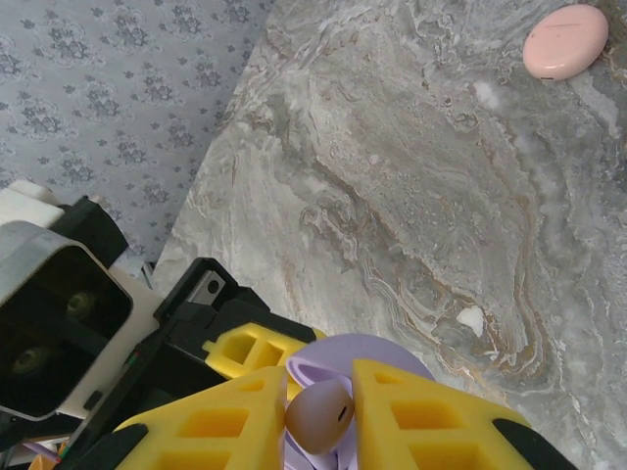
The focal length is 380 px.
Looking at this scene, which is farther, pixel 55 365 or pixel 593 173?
pixel 593 173

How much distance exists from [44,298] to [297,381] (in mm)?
73

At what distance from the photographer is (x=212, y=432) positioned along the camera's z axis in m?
0.072

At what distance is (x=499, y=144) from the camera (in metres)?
0.291

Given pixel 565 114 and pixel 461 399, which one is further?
pixel 565 114

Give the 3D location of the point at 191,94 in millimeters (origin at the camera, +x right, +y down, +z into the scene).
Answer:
(-212, -242, 654)

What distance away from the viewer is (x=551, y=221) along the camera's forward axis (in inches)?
10.01

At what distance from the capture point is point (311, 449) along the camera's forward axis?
0.083 m

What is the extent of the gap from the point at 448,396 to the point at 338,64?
44.9 centimetres

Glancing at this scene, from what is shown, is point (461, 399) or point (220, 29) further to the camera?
point (220, 29)

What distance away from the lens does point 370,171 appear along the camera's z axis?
37.9 centimetres

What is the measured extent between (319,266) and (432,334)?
14.2cm

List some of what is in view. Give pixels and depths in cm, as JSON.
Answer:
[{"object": "marble table", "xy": [411, 196], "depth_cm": 33.8}, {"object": "salmon-pink disc", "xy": [565, 41], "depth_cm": 25.4}]

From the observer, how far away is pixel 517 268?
0.263 meters

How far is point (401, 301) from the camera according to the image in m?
0.322

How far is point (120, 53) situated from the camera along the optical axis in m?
0.571

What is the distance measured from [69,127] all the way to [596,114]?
65.5cm

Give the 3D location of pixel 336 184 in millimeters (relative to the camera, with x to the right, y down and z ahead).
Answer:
(23, -54, 409)
